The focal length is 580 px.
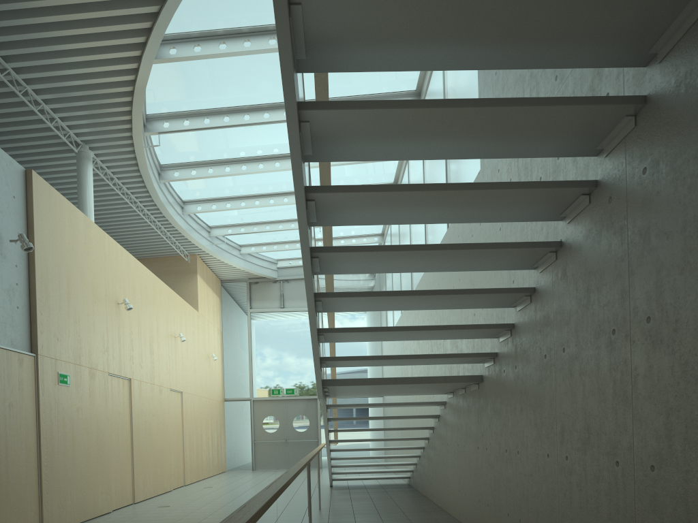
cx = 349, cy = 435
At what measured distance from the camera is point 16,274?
6207mm

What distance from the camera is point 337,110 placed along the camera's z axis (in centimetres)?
250

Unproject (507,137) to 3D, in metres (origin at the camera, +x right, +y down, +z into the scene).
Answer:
(0.76, -1.42, 2.77)

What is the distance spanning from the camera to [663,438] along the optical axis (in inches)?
96.8

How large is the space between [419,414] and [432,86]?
15.6 feet

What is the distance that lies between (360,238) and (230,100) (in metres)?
7.42

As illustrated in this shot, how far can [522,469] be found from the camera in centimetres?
436

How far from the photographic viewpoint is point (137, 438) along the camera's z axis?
9.59m

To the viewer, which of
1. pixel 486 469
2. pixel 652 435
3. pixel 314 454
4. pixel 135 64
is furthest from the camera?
pixel 135 64

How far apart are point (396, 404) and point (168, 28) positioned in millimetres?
5158

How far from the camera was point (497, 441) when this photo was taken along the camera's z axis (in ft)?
16.4

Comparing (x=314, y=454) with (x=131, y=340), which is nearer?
(x=314, y=454)

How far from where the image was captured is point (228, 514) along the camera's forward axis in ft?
25.8

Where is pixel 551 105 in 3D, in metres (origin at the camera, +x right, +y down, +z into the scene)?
(0.88, -1.43, 2.51)

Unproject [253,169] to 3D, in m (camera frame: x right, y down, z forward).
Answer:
(-1.72, -4.75, 10.38)

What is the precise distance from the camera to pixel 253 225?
13776 mm

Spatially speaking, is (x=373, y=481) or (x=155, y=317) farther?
(x=373, y=481)

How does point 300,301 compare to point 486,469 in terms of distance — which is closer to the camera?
point 486,469

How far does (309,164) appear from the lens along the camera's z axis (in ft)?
13.8

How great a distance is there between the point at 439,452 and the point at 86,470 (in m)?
4.70

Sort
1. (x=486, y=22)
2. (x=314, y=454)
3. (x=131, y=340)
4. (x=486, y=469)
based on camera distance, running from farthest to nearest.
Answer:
(x=131, y=340) → (x=314, y=454) → (x=486, y=469) → (x=486, y=22)

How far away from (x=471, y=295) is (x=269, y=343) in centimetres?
1371

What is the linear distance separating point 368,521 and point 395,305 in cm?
332
